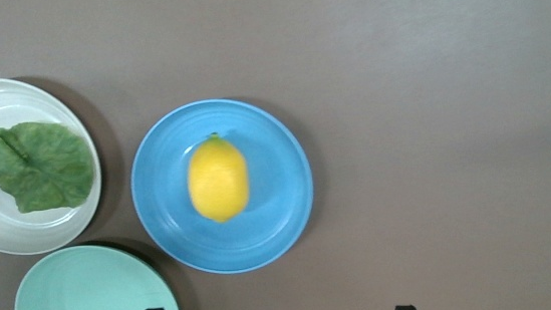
> Regardless of apparent size in the photo, which is smaller, the blue plate at (243, 244) or the lemon? Format: JSON
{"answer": "lemon"}
> In the image, to move the blue plate at (243, 244) to the lemon, is the direction down or up? Format: JSON
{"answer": "up"}
